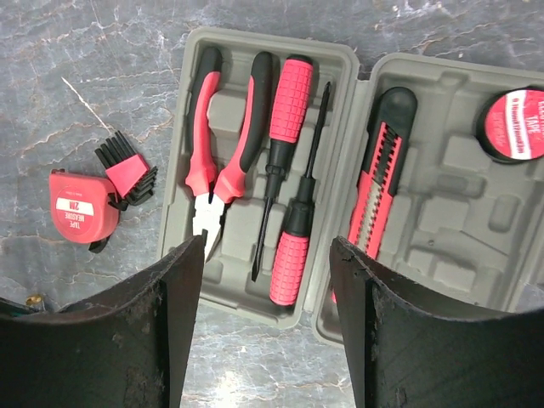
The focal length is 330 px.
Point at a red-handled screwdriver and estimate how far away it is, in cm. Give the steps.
Pixel: (291, 252)
Opposite edges: (280, 304), (330, 83)
Span in the image = √((330 − 280)² + (304 − 83)²) = 227 px
True span ≈ 16.0 cm
Distance from the camera = focal length × true span / span in the image = 330 × 16.0 / 227 = 23.3 cm
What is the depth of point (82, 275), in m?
0.316
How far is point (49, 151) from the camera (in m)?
0.305
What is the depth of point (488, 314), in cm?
6.2
